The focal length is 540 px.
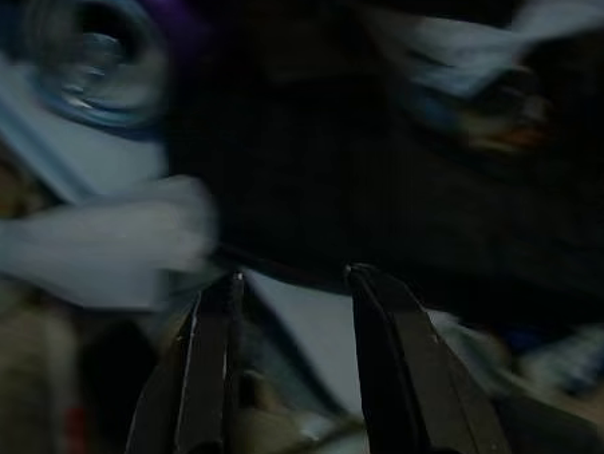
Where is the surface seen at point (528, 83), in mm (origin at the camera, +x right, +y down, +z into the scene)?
(116, -74, 285)

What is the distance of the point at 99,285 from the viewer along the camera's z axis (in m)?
0.188

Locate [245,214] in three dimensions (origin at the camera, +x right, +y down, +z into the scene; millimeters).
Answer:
(-22, -5, 203)

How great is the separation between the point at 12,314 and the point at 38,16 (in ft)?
0.395

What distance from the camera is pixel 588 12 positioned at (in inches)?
10.67

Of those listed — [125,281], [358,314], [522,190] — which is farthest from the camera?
[522,190]

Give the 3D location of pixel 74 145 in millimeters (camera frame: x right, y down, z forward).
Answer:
(-89, -32, 203)

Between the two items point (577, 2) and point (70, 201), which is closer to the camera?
point (70, 201)

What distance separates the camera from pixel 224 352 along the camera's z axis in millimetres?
83

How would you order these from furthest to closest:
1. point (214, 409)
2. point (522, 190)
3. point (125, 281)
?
1. point (522, 190)
2. point (125, 281)
3. point (214, 409)

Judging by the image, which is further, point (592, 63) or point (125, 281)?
point (592, 63)

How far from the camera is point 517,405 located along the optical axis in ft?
0.679

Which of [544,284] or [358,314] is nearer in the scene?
[358,314]

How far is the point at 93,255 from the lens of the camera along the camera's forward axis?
0.605ft

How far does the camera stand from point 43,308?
21.9 centimetres

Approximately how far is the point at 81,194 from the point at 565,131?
23.4cm

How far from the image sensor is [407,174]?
0.236 m

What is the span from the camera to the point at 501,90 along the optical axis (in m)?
0.280

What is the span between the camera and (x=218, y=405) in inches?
2.90

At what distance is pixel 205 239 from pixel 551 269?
0.138 metres

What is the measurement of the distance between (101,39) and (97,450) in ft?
0.507

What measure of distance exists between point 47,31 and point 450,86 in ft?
0.605

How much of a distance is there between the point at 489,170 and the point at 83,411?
0.198 metres
